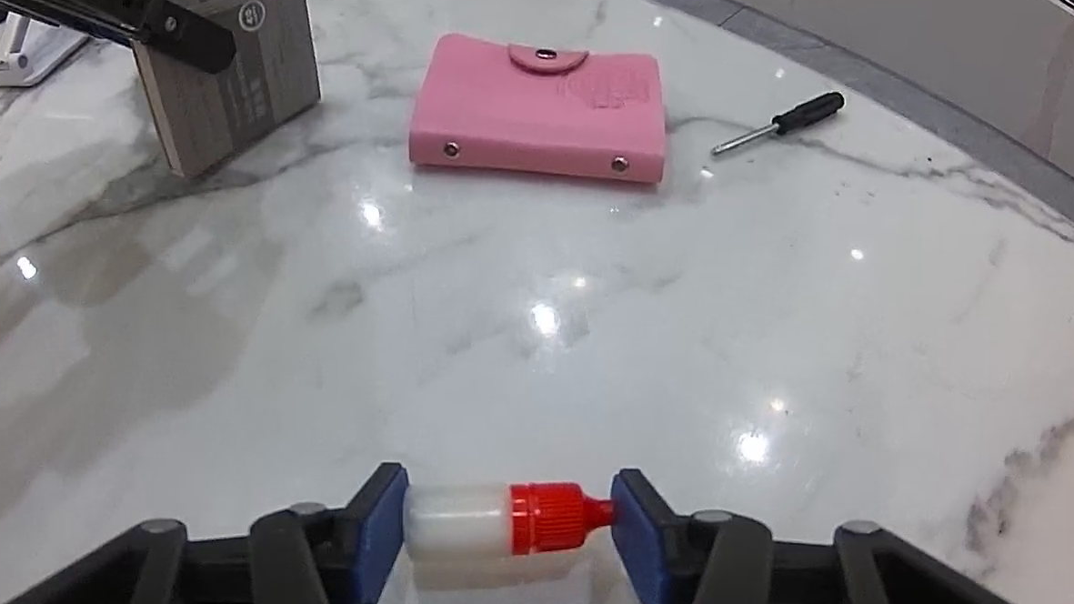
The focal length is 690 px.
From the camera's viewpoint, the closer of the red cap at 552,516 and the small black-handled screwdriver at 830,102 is the red cap.
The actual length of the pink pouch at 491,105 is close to 10.0 cm.
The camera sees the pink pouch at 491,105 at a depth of 26.5 cm.
